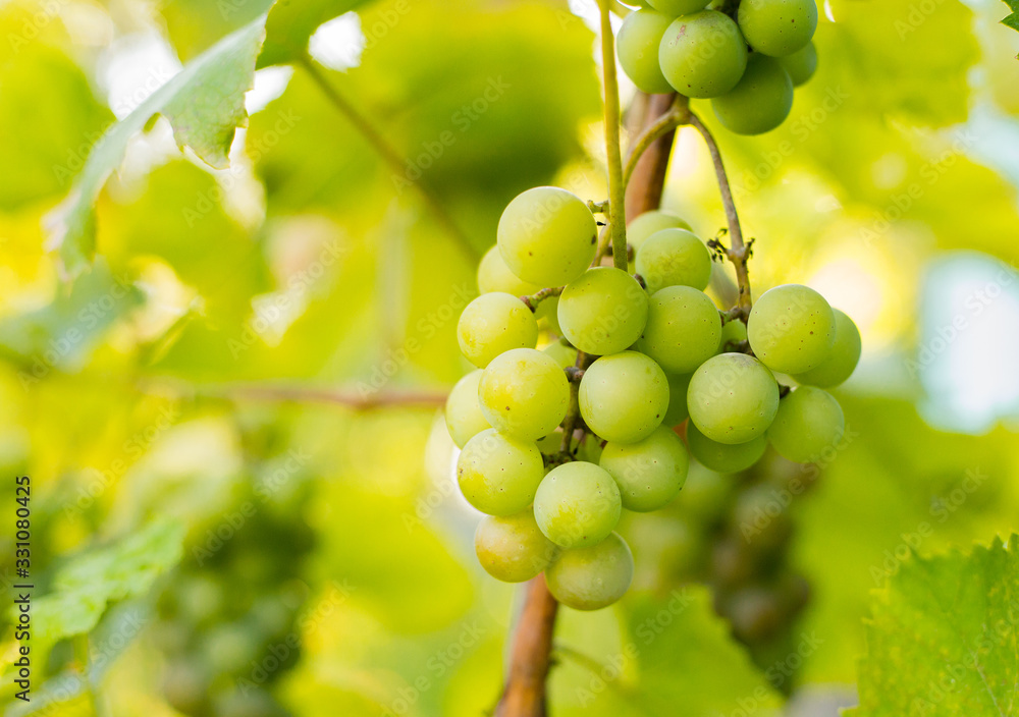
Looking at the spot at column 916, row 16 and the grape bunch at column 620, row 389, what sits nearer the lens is the grape bunch at column 620, row 389.
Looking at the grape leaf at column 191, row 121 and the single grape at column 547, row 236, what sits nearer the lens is the single grape.
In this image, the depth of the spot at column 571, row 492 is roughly 17 centimetres.
